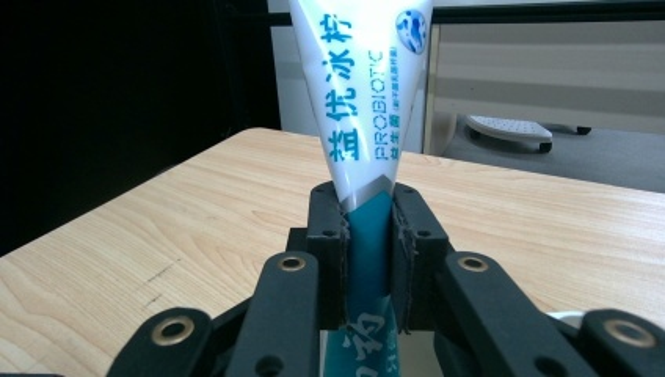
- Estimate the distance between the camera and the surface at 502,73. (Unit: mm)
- It's 1169 mm away.
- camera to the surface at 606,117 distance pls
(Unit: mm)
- Maybe 1090 mm.
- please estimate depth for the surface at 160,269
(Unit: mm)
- It's roughly 269 mm from the lens.
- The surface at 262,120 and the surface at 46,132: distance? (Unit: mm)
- Estimated: 695 mm.
